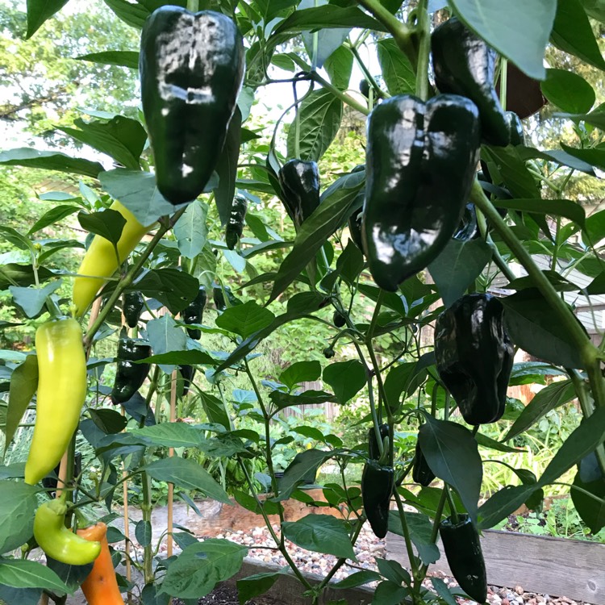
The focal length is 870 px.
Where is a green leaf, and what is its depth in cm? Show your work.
Pixel: (319, 229)
Edge pixels: (270, 302), (359, 173)
Size in pixels = sqrt((359 - 270)^2 + (302 - 173)^2) = 157 px
Physical size: about 11.1 cm
Depth = focal length * physical size / size in pixels = 870 * 11.1 / 157 = 61.5 cm
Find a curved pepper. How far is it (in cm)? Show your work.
Pixel: (189, 94)
Edge pixels: (182, 202), (192, 14)
Size in pixels = sqrt((192 - 182)^2 + (202 - 14)^2) = 188 px
Physical size: about 11.0 cm
Depth = focal length * physical size / size in pixels = 870 * 11.0 / 188 = 50.9 cm
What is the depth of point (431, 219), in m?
0.499
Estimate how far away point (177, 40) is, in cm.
51.5
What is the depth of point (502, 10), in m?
0.410
